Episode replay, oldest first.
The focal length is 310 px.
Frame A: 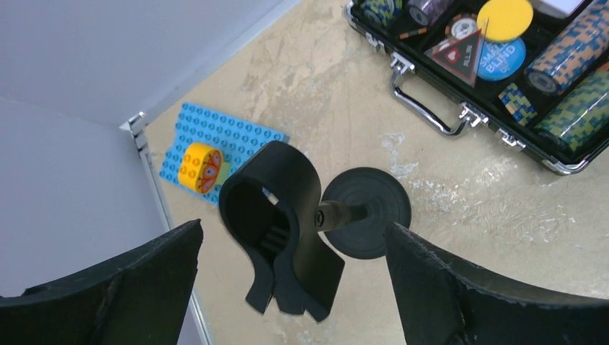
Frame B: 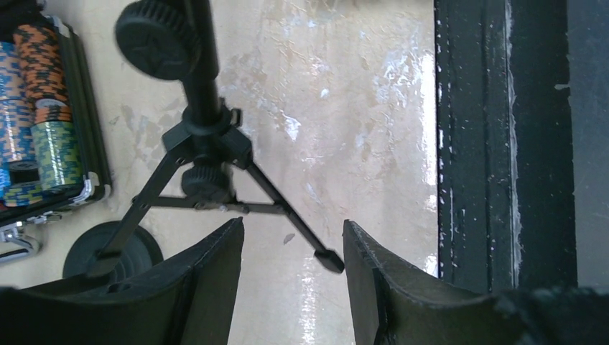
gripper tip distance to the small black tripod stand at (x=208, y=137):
56 mm
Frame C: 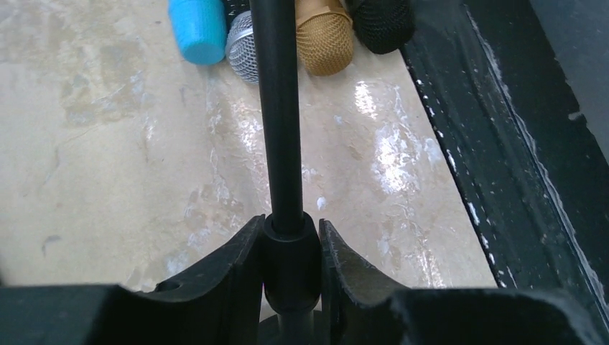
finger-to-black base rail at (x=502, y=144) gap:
198 mm
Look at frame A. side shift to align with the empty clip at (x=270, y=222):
Left 14 mm
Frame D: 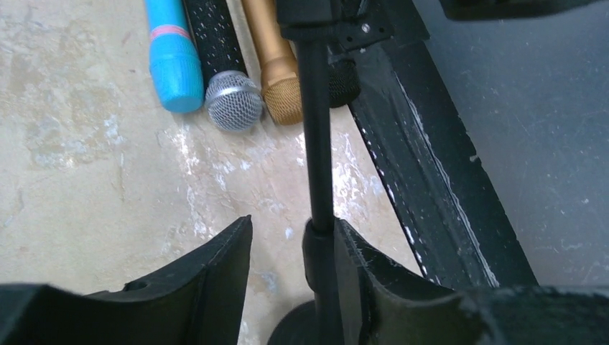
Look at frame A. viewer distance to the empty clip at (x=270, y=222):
172 mm
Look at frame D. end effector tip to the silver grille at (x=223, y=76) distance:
177 mm
